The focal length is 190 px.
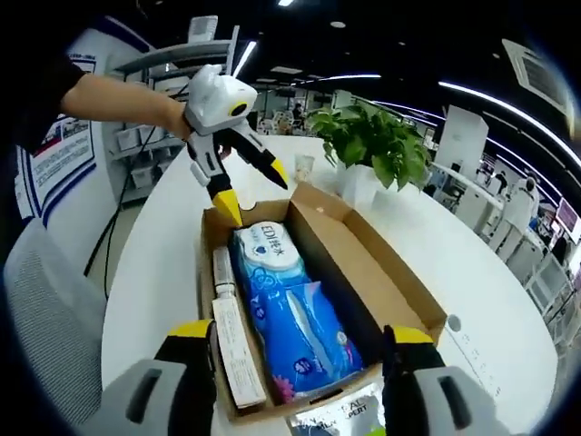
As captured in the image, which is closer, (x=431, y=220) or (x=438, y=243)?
(x=438, y=243)

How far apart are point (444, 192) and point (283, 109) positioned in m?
5.48

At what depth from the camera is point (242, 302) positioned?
253mm

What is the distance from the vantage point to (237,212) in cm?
21.2

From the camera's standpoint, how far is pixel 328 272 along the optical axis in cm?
23.8

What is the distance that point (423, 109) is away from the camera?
403.5 centimetres

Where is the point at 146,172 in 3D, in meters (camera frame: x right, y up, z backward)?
(-1.822, 0.750, -1.659)

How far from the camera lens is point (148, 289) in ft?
0.78

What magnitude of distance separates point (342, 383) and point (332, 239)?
0.20 meters

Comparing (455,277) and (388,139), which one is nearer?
(455,277)

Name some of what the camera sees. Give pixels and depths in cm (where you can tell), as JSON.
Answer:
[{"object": "foil pouch", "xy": [336, 413]}, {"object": "round white table", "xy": [154, 272], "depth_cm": 26.5}, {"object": "open cardboard shoe box", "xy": [413, 312], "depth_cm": 25.1}, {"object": "grey chair", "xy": [45, 319]}, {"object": "slim white carton", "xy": [234, 349], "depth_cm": 14.8}, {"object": "blue soft pack", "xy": [295, 331], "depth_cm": 17.9}]

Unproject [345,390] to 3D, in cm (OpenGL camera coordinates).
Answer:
(3.7, -12.2, -11.1)

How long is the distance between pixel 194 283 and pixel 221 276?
62 millimetres

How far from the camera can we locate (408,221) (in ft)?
1.75

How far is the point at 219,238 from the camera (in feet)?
1.03

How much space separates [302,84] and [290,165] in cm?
662.7

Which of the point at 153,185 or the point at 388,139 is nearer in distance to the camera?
the point at 388,139

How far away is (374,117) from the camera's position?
403 mm
